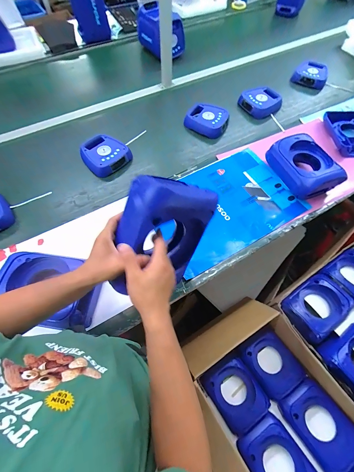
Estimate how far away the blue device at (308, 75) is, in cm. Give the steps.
Edges: (295, 70), (327, 79)
Physical size ≈ 16.2 cm
Apparent size = √((327 − 295)² + (79 − 70)²) = 33 px
Focal length ≈ 230 px
Distance = focal length × physical size ÷ apparent size = 230 × 16.2 ÷ 33 = 112.9 cm
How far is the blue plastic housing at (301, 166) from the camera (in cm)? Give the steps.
Edges: (281, 139), (326, 192)
Physical size ≈ 24.1 cm
Apparent size = √((326 − 281)² + (192 − 139)²) = 70 px
Distance = focal length × physical size ÷ apparent size = 230 × 24.1 ÷ 70 = 79.2 cm
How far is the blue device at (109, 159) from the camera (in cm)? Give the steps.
Edges: (90, 171), (126, 145)
Physical size ≈ 16.6 cm
Apparent size = √((126 − 90)² + (171 − 145)²) = 44 px
Distance = focal length × physical size ÷ apparent size = 230 × 16.6 ÷ 44 = 86.8 cm
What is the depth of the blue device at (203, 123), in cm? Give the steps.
Edges: (187, 112), (226, 128)
Physical size ≈ 17.9 cm
Apparent size = √((226 − 187)² + (128 − 112)²) = 42 px
Distance = focal length × physical size ÷ apparent size = 230 × 17.9 ÷ 42 = 98.0 cm
